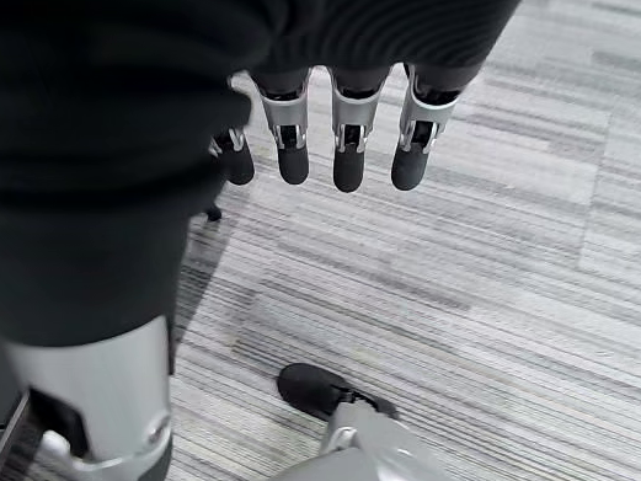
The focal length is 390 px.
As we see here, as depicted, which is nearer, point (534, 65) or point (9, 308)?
point (9, 308)

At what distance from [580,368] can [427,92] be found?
570 millimetres

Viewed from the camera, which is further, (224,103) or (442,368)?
(442,368)

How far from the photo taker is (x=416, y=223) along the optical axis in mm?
635

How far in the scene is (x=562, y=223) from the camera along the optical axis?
60.6 centimetres

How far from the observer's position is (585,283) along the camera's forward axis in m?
0.57

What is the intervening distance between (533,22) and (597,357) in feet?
1.97

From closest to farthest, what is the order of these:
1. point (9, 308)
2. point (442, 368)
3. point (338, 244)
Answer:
point (9, 308) < point (442, 368) < point (338, 244)

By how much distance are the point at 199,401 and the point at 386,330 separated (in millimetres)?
303

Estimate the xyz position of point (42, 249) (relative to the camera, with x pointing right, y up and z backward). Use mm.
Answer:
(-39, -1, -55)

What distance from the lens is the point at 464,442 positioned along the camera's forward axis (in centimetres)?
51.2

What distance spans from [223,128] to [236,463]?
58.1cm

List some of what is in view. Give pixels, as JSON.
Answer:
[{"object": "grey striped floor", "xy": [560, 327]}]

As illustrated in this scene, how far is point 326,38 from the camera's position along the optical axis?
79 millimetres

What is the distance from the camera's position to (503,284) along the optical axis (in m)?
0.58

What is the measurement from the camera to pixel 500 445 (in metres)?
0.51

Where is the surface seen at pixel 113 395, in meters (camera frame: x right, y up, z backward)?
(-0.040, -0.030, -0.072)

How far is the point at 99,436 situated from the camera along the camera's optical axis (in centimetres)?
7.5
